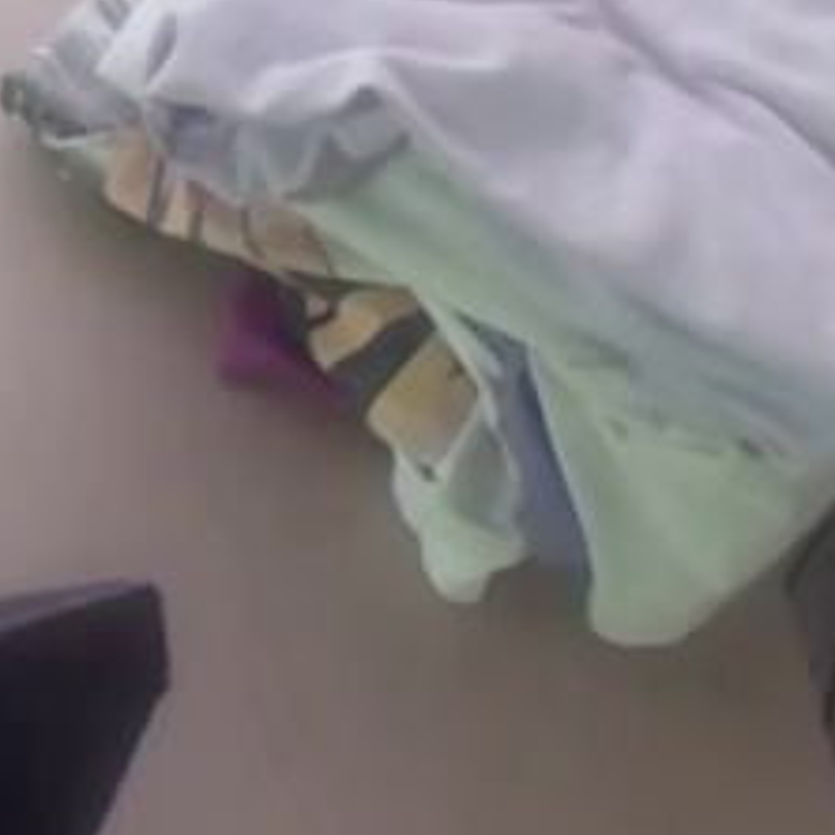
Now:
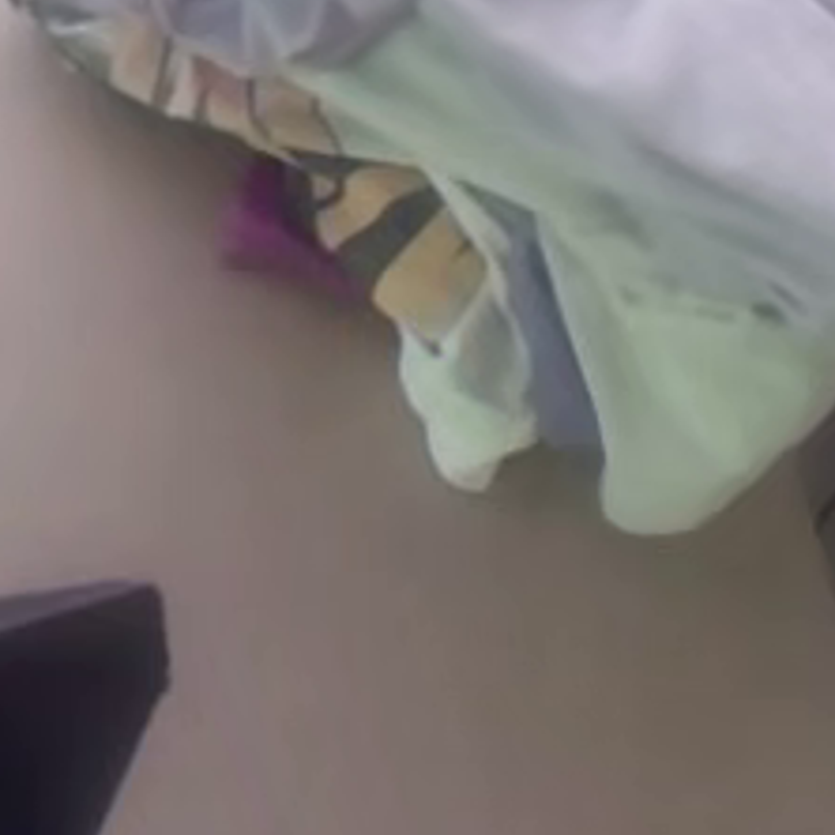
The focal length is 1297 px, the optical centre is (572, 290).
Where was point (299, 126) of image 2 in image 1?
[293, 248]
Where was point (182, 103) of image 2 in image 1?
[177, 222]
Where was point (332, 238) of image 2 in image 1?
[326, 358]
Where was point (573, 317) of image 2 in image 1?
[562, 443]
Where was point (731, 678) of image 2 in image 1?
[715, 780]
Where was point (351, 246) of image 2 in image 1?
[345, 366]
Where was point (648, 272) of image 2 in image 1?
[636, 406]
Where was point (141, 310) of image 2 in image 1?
[138, 425]
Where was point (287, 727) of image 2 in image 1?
out of view
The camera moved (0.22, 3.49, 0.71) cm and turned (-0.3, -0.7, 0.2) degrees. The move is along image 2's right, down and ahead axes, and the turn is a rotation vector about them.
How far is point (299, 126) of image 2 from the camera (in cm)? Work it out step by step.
Match in image 1: (293, 248)
Lens distortion: small
With the camera's turn undone = (293, 248) rotated by (0.3, 0.7, -0.2) degrees = (309, 242)
Parallax in y = 242 - 126 = 116 px
Pixels from centre = 242 - 290 = -48 px
Depth = (focal length · move down - pixels from centre · move ahead) / parallax = (1297 · 3.49 - (-48) · 0.71) / 116 = (4526.53 - (-34.08)) / 116 = 4560.61 / 116 = 39.3 cm
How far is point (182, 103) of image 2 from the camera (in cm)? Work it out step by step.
Match in image 1: (177, 222)
Lens distortion: too large to triangulate
Estimated depth ≈ 39.2 cm
